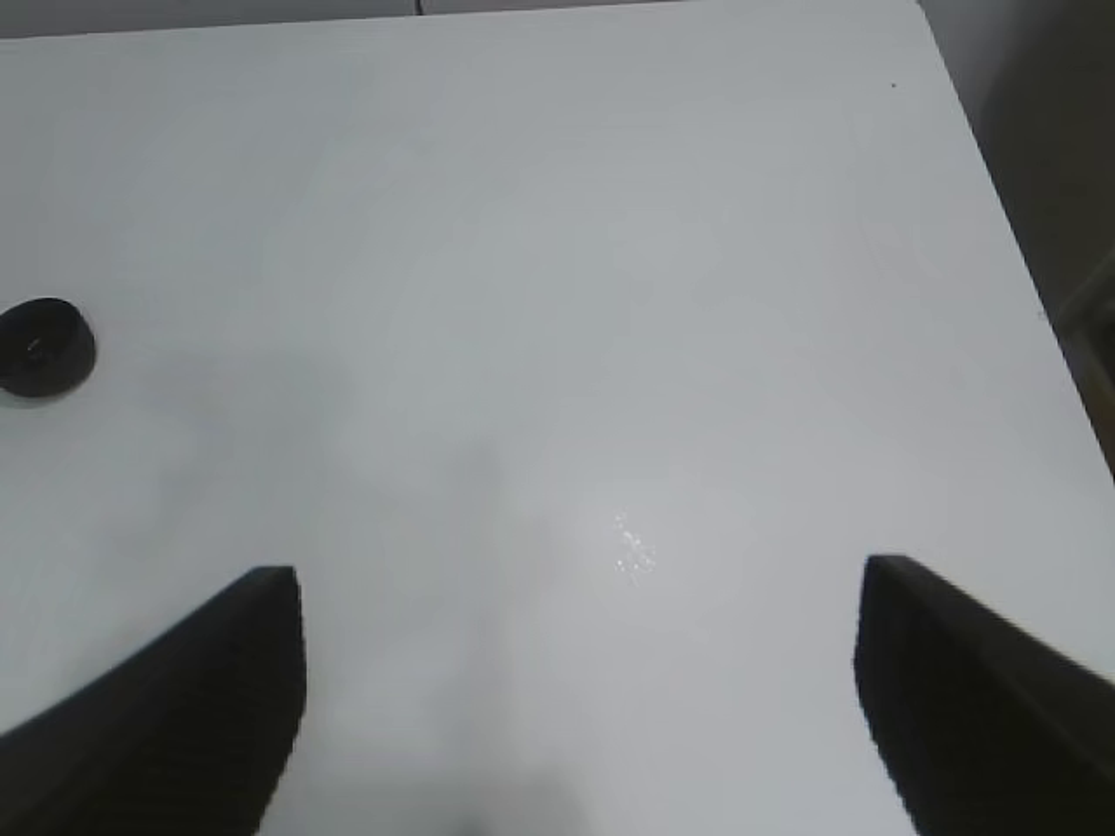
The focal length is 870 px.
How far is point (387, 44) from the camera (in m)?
0.576
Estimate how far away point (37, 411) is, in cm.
42.0
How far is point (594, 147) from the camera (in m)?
0.520
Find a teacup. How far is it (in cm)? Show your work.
Pixel: (44, 345)
Edge pixels: (48, 298), (48, 399)
Span in the image = 399 - 298 = 101 px
Real span: about 4.9 cm
Distance from the camera = focal length * real span / span in the image = 870 * 4.9 / 101 = 42.2 cm
